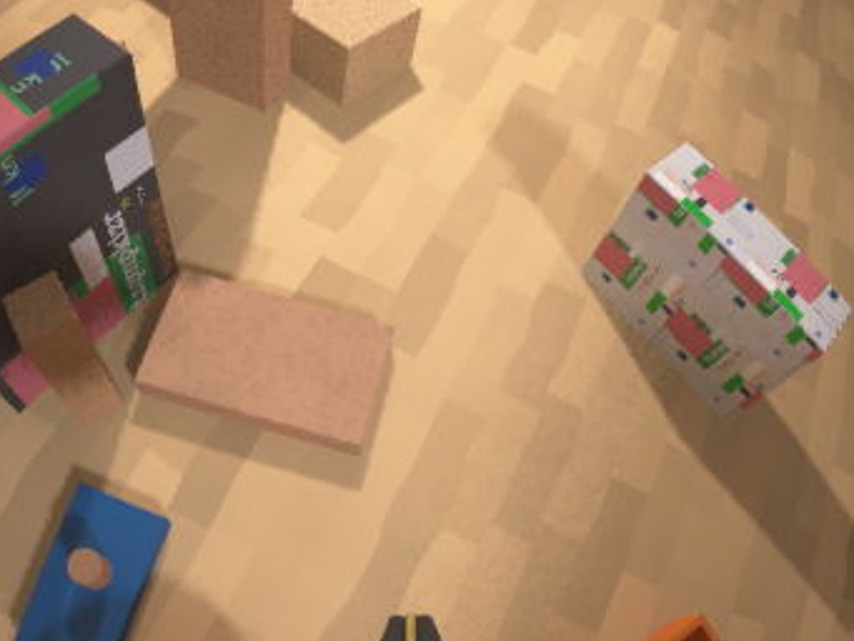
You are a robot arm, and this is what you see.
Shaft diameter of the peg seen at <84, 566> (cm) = 1.5
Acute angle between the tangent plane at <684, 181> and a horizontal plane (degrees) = 0
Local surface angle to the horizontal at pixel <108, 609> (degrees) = 0
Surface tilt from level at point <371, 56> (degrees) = 90
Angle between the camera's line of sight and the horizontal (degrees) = 60
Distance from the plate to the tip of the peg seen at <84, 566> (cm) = 1.7
